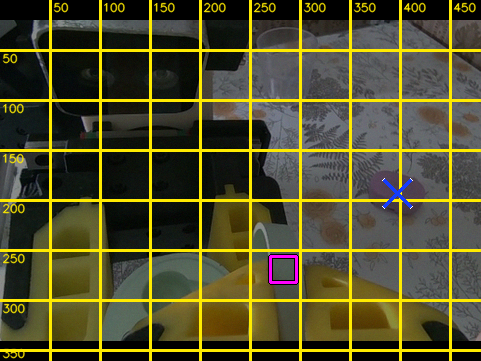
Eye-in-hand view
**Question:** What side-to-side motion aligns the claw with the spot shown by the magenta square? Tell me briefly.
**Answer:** Roughly 0.002 m to the left.

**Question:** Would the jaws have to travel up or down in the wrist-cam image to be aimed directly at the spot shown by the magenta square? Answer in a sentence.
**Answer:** It has to go up to point at the spot shown by the magenta square.

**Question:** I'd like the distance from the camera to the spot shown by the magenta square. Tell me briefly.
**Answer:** 0.080 m from the camera.

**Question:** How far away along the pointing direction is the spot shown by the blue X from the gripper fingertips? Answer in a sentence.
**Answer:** It's 0.260 m.

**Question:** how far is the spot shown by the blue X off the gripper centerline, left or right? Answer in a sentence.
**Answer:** It's 0.118 m to the right.

